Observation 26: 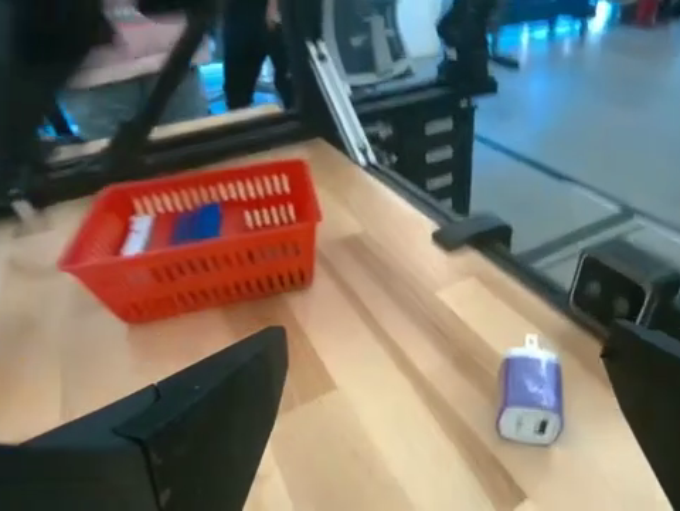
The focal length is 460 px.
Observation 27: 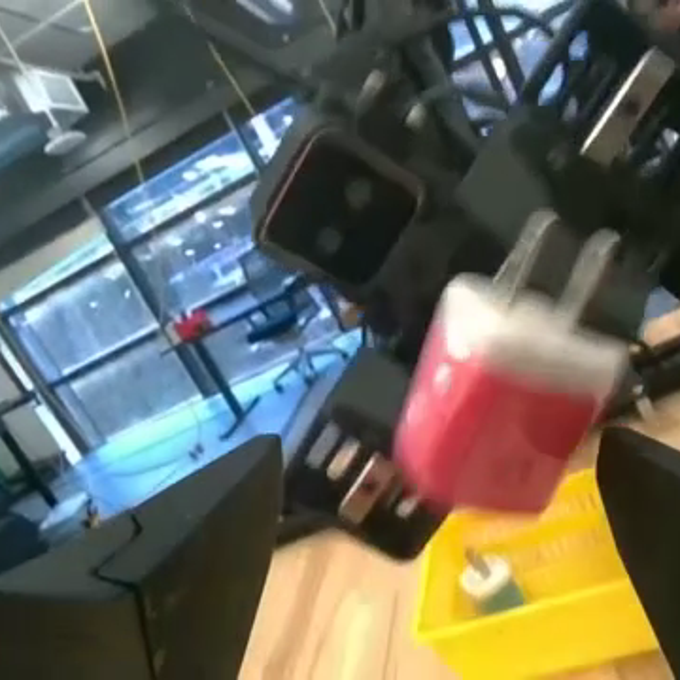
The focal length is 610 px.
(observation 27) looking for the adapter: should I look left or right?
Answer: right
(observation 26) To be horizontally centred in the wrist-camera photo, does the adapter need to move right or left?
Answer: left
